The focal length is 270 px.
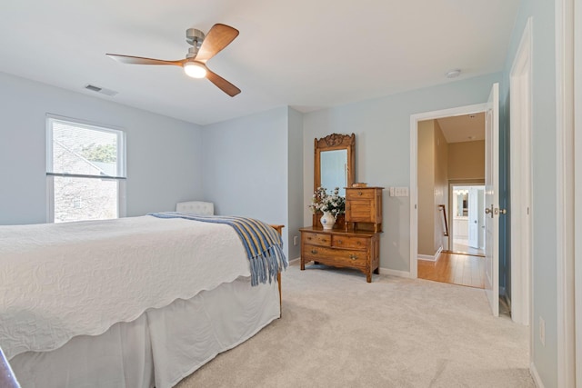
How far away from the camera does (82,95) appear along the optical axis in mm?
3510

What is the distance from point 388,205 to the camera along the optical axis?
3.67m

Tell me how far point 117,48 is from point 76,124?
1658mm

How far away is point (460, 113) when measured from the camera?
10.5 ft

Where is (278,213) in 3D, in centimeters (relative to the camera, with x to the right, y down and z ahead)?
(-19, 30, 418)

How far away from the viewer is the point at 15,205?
9.82ft

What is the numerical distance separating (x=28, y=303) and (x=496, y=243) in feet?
10.1

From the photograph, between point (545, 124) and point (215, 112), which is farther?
point (215, 112)

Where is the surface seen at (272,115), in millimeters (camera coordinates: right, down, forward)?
(-294, -1235, 4234)

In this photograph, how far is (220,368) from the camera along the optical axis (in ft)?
5.40

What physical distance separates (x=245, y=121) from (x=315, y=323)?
11.4 ft

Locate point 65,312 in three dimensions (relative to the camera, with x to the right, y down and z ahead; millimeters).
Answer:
(-929, 486, 1102)

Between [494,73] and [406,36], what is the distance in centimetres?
145

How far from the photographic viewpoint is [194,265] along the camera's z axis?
164 cm

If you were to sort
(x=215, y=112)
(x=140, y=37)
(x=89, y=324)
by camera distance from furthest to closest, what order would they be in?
(x=215, y=112) → (x=140, y=37) → (x=89, y=324)

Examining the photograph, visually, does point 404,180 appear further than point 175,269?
Yes

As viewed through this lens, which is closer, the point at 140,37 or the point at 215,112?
the point at 140,37

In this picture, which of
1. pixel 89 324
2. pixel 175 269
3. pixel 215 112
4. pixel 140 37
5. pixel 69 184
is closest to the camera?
pixel 89 324

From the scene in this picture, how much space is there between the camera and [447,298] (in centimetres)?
276

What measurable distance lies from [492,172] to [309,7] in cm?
213

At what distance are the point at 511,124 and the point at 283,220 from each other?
289cm

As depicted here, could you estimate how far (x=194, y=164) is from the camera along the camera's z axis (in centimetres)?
498

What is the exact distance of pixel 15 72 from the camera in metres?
2.91
